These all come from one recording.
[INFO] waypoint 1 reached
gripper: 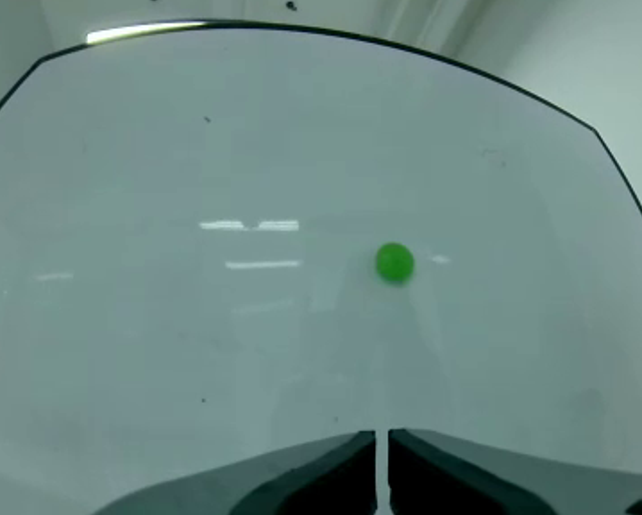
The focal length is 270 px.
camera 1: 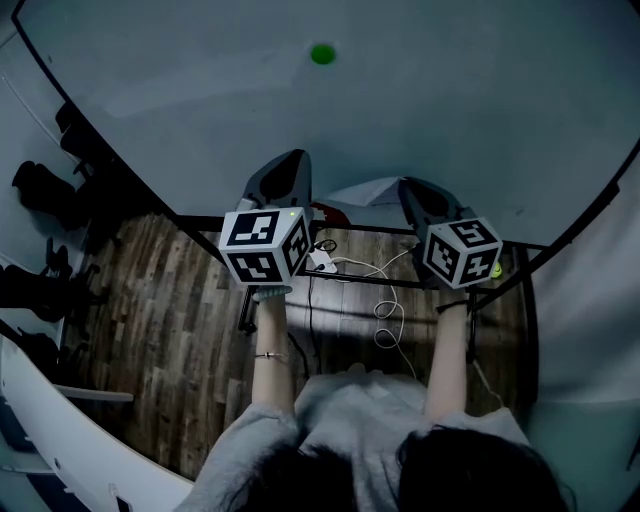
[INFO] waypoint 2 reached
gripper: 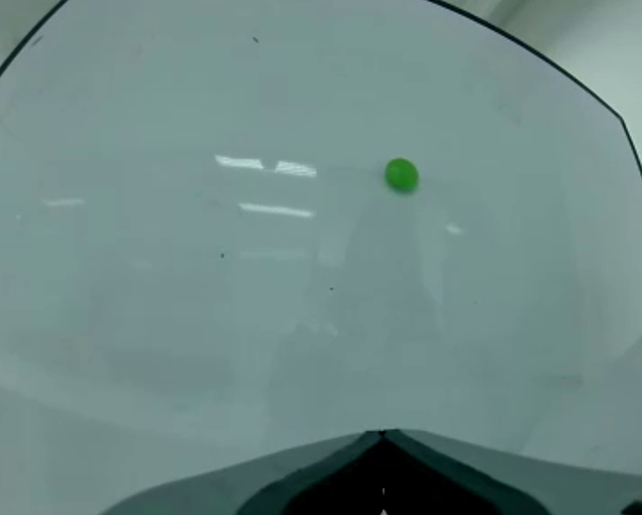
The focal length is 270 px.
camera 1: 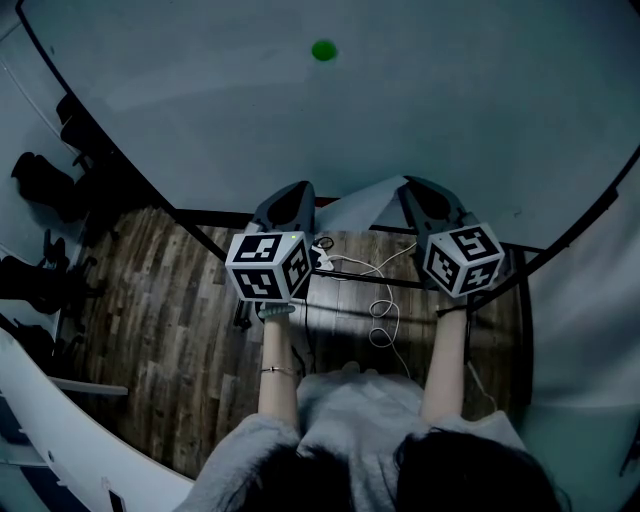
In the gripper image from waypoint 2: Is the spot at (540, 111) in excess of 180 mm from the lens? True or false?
True.
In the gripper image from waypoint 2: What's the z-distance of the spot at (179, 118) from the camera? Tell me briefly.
Maybe 228 mm.
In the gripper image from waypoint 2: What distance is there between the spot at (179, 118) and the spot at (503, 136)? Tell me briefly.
343 mm or so.
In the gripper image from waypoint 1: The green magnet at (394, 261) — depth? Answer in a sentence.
I'd estimate 192 mm.
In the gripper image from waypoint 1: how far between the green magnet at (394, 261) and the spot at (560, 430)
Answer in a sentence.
My estimate is 206 mm.
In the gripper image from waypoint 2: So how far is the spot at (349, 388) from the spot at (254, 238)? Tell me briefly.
Straight line: 127 mm.
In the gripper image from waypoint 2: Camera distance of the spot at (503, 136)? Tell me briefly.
Around 273 mm.
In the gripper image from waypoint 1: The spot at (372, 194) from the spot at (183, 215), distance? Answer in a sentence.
It comes to 152 mm.
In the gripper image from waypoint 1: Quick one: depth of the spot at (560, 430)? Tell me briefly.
About 140 mm.
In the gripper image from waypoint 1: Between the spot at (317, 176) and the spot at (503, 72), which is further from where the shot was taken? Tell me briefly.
Looks like the spot at (503, 72).
